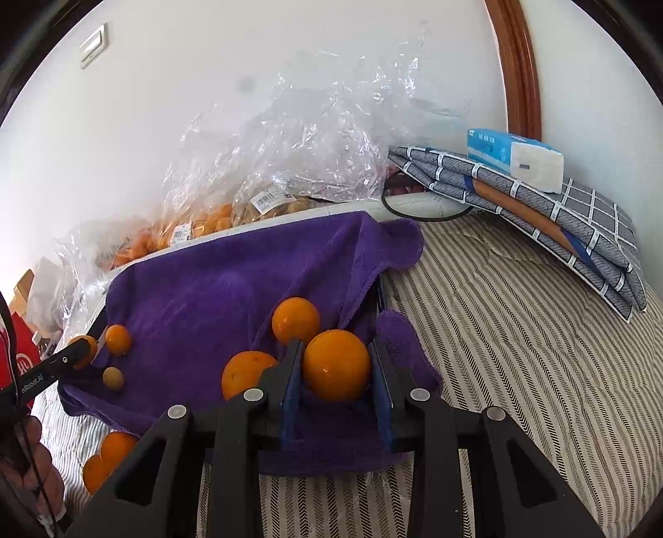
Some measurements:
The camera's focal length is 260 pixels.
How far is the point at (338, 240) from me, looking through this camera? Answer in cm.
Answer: ~22.4 centimetres.
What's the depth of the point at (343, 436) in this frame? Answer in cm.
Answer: ~11.6 centimetres.
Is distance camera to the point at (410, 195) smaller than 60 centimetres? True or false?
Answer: True.
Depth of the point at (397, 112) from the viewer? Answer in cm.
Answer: ~19.1 centimetres.
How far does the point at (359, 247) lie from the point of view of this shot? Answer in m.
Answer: ~0.205 metres.
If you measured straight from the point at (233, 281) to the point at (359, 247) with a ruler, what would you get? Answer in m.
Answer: ~0.127 metres.
